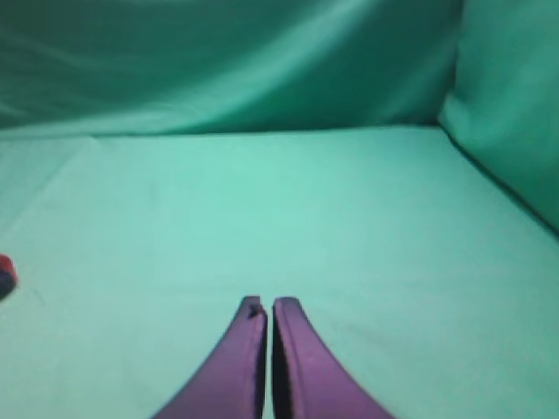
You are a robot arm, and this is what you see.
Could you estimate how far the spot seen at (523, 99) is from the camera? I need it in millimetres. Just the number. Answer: 490
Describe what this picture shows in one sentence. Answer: A dark purple gripper points over an empty green surface with green material behind and to the right of it, and a small red and dark object is partly visible at the left edge.
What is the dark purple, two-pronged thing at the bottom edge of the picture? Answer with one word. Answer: Gripper
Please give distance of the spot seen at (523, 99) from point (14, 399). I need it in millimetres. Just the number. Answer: 513
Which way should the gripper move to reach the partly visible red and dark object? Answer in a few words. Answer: Toward the left
